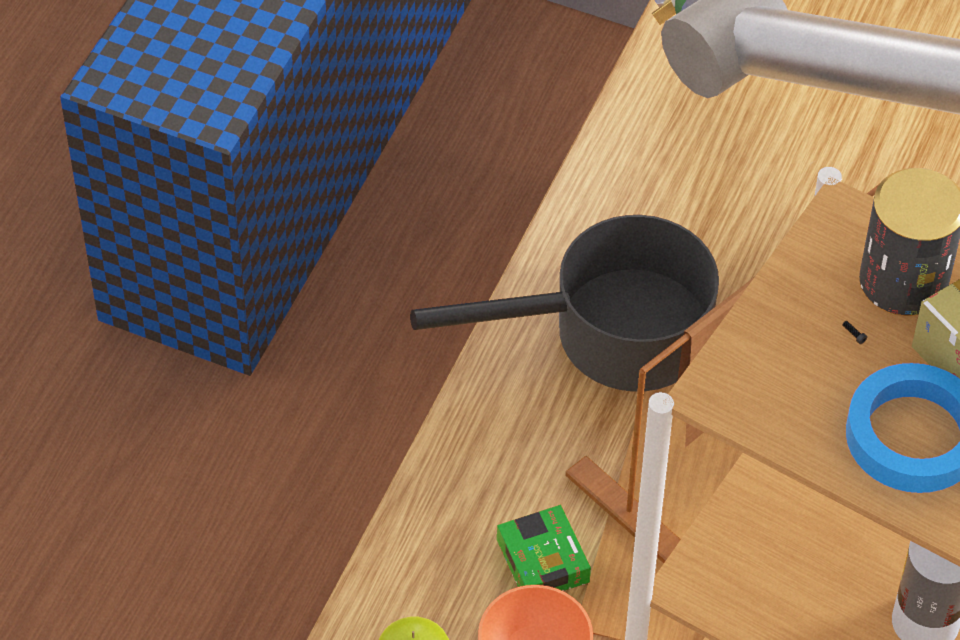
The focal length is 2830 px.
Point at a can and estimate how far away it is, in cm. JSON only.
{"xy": [910, 240], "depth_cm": 224.8}
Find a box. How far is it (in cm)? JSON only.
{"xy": [544, 550], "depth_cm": 288.0}
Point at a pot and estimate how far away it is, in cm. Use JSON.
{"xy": [614, 299], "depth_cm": 310.3}
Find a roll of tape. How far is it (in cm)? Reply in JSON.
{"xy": [888, 460], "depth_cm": 221.8}
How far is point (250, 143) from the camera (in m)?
3.544
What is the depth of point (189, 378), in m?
3.866
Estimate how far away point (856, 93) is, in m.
2.929
